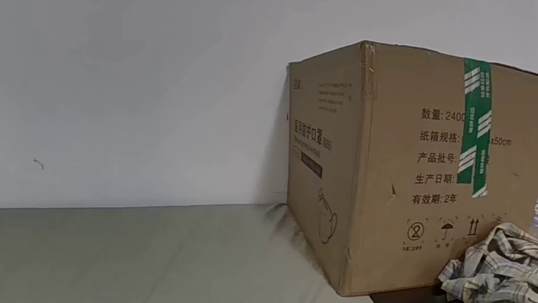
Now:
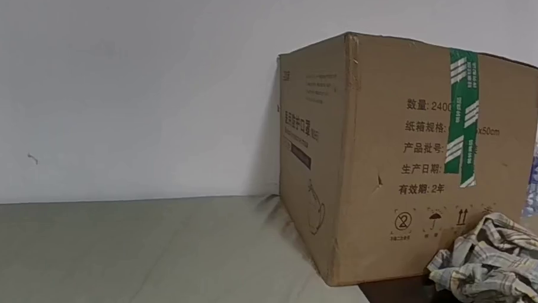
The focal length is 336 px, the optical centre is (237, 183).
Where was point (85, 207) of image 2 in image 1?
[91, 213]
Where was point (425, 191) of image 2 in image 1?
[438, 201]
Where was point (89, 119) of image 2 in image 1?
[96, 124]
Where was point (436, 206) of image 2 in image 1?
[448, 216]
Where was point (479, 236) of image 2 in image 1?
[490, 247]
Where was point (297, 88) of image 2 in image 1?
[309, 97]
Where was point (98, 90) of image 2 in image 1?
[107, 95]
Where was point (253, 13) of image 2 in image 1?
[264, 21]
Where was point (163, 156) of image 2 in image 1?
[171, 163]
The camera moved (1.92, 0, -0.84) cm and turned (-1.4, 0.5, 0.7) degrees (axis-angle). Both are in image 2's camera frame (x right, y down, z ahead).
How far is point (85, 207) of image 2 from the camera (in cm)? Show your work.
Match in image 1: (91, 213)
Lens distortion: too large to triangulate
Estimated depth ≈ 110.7 cm
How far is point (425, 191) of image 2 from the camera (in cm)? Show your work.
Match in image 1: (438, 201)
Lens distortion: too large to triangulate
Estimated depth ≈ 61.8 cm
